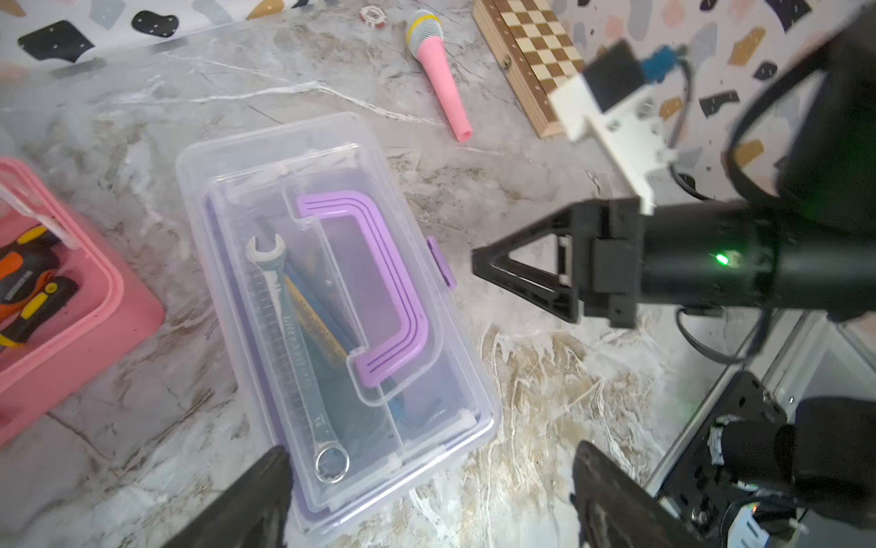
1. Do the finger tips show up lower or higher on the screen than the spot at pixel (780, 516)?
higher
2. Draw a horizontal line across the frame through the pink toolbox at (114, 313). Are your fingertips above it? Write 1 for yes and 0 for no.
0
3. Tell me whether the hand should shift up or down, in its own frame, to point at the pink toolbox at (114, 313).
down
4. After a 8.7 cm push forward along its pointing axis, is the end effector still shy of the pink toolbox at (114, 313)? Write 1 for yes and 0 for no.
1
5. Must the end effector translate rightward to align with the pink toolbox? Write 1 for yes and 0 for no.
0
